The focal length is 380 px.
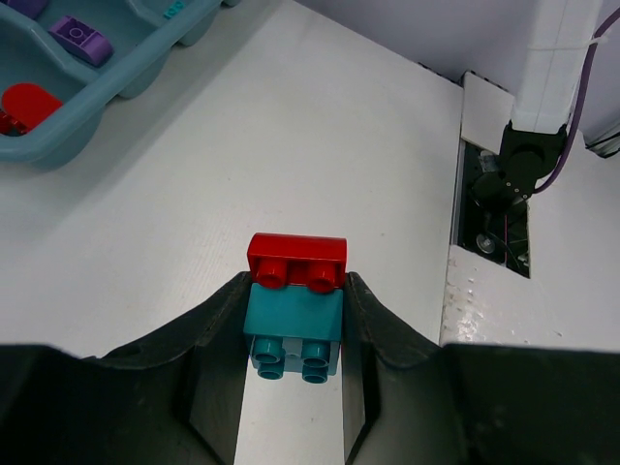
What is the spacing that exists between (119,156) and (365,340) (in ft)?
1.30

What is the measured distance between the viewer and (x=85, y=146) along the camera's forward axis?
1.287 ft

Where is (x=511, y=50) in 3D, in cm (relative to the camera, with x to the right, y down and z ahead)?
(35.7, -32.5, 65.0)

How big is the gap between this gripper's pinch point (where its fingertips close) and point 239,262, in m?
0.25

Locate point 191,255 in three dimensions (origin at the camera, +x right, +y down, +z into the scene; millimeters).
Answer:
(-114, 17, 377)

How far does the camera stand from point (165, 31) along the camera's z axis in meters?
0.38

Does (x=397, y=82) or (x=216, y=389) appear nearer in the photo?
(x=216, y=389)

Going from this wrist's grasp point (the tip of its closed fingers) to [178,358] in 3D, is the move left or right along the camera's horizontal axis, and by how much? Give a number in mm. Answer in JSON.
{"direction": "left", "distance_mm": 17}

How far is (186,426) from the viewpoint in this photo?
2.68 inches

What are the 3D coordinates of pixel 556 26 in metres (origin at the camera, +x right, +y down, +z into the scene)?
(0.234, -0.198, 0.350)

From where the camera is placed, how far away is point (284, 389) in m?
0.35

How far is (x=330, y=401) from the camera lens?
35.6 cm

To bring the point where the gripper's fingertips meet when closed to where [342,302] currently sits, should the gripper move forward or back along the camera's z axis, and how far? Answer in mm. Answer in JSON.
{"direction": "back", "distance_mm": 29}

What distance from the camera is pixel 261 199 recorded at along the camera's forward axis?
17.01 inches

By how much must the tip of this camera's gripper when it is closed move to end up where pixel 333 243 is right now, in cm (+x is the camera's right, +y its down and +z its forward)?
(1.4, -1.5, -2.7)

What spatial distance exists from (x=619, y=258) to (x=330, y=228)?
49.4 cm

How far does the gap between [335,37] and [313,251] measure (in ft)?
1.97

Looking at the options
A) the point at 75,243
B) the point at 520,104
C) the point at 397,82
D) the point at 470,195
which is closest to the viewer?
the point at 75,243

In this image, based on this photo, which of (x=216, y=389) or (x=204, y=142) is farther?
(x=204, y=142)

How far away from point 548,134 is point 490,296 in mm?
202

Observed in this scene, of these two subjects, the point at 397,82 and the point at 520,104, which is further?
the point at 397,82

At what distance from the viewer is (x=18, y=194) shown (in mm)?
350

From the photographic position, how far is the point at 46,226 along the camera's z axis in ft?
1.13

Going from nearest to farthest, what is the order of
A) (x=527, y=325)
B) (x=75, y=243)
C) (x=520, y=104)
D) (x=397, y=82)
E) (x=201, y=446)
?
(x=201, y=446), (x=75, y=243), (x=520, y=104), (x=527, y=325), (x=397, y=82)

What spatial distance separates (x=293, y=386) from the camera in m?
0.35

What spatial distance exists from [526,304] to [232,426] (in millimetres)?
489

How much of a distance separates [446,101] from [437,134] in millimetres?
89
